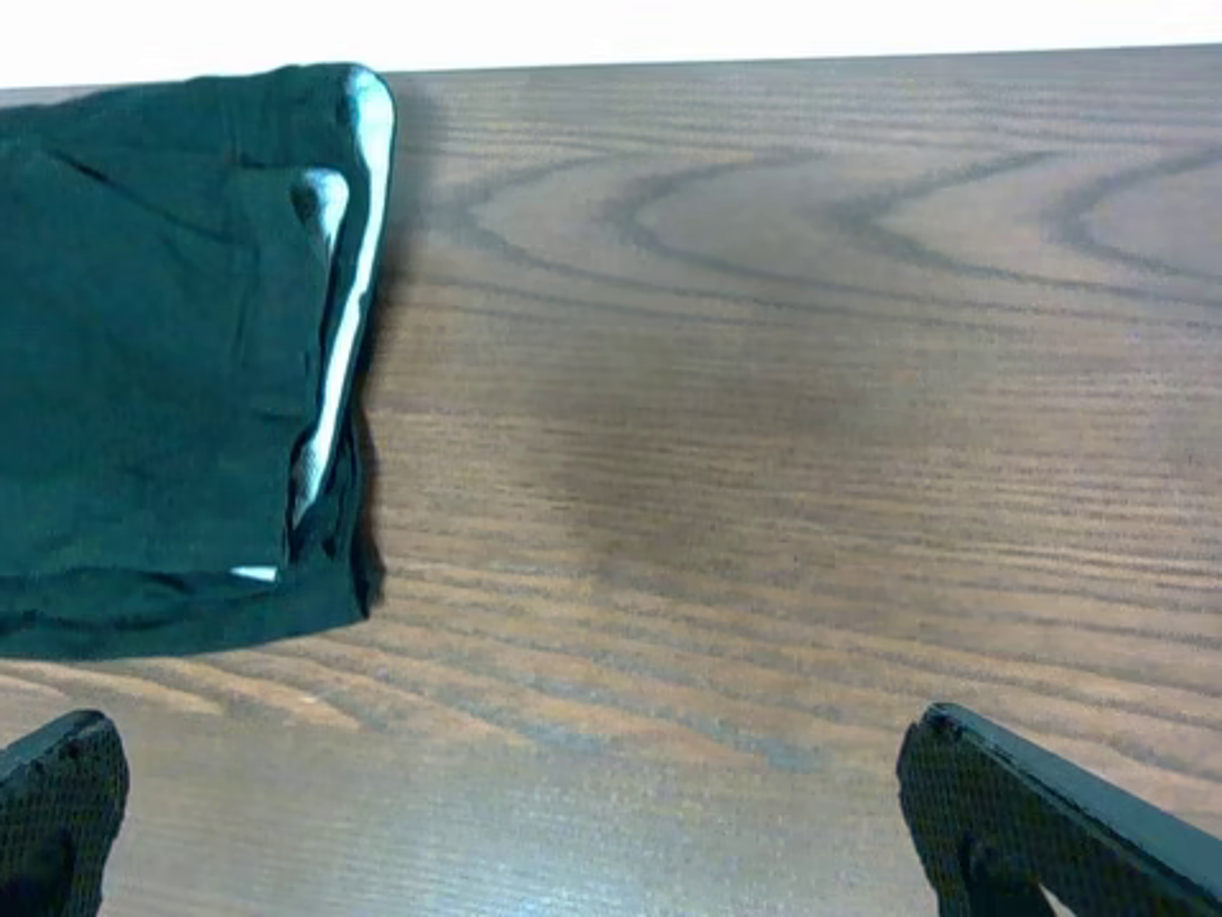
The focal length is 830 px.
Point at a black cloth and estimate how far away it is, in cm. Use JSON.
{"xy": [87, 396], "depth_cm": 36.1}
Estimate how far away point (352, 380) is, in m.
0.40
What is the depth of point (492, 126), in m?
0.44
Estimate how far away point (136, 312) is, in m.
0.37
